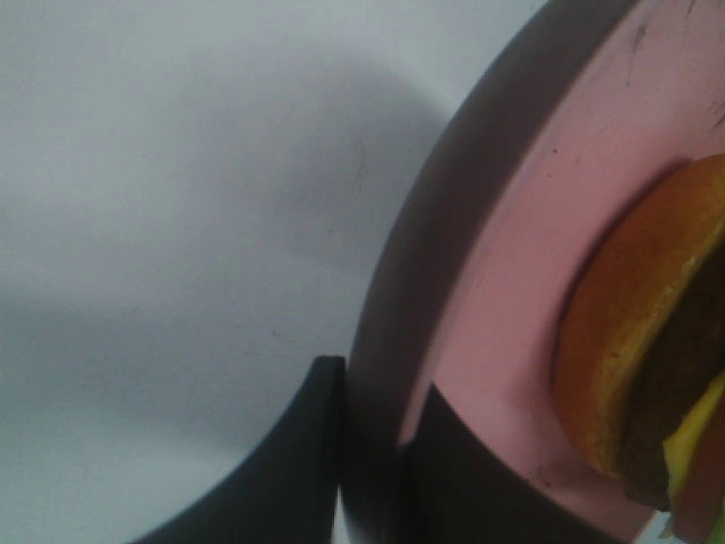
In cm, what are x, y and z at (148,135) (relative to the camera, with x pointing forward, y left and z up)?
(22.1, 8.3, 4.4)

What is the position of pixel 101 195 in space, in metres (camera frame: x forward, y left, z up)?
(0.218, 0.100, 0.021)

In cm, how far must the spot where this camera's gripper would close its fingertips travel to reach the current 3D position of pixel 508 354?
4.2

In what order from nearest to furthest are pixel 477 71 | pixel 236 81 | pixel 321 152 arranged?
pixel 236 81 → pixel 321 152 → pixel 477 71

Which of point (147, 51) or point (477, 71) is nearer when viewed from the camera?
point (147, 51)

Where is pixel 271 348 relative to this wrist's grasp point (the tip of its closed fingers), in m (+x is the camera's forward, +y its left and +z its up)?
(0.175, 0.048, -0.020)

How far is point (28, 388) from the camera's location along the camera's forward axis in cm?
22.7

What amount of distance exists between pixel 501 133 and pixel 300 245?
210 mm

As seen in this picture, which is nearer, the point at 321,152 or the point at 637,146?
the point at 637,146

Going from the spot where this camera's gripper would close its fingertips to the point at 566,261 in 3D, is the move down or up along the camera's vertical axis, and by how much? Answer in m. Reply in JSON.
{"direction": "up", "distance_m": 0.028}

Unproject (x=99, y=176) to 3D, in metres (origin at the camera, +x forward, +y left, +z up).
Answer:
(0.216, 0.100, 0.028)

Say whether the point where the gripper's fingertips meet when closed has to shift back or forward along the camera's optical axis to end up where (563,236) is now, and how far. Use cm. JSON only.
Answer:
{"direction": "forward", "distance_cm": 2.0}

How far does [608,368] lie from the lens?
141 millimetres

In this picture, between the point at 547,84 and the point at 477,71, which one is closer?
the point at 547,84

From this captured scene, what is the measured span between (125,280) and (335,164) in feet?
0.362

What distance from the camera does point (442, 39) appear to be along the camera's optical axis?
0.960 ft

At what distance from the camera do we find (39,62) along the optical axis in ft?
0.630

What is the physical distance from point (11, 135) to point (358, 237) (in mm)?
164

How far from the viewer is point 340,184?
0.935ft

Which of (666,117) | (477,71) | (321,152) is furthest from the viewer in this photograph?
(477,71)

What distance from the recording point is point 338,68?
0.855 feet

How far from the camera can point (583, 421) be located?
0.148 metres

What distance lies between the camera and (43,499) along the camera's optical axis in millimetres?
247

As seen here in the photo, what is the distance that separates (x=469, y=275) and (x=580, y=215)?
0.076 m

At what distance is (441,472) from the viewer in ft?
0.245

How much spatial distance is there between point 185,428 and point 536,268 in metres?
0.210

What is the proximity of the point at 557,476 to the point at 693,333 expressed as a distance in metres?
0.060
